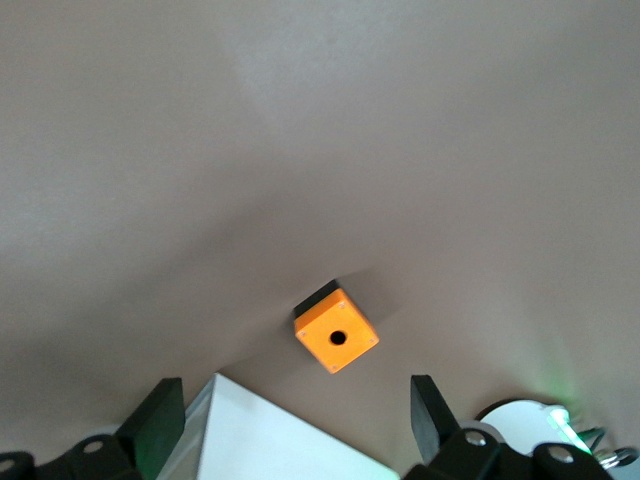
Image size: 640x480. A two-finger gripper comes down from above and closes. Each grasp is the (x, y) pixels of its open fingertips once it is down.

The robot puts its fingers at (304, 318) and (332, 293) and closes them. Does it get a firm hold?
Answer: No

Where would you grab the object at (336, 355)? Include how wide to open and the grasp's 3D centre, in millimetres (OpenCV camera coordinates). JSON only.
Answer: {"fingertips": [[292, 328], [348, 288]], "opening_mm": 88, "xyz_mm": [-3, 84, 489]}

